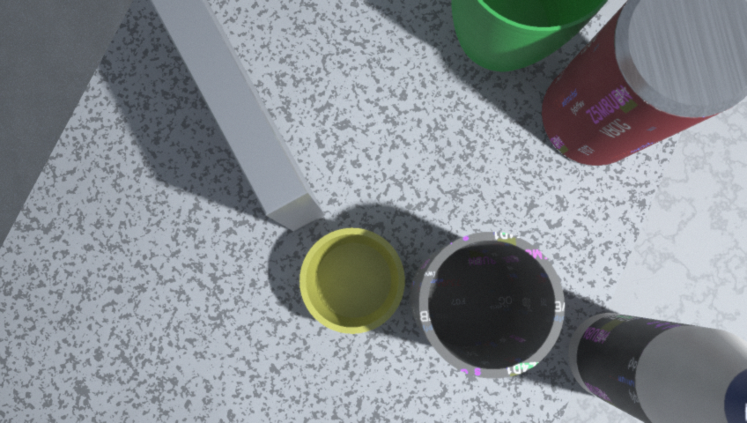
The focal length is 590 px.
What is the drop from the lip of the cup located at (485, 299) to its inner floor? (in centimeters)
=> 8.2 centimeters
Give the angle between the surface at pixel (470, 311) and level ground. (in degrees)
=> 0 degrees
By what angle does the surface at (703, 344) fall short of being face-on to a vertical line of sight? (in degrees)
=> 68 degrees
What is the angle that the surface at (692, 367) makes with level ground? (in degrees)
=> 68 degrees
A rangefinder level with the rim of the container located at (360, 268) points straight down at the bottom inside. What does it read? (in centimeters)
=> 2.8 centimeters
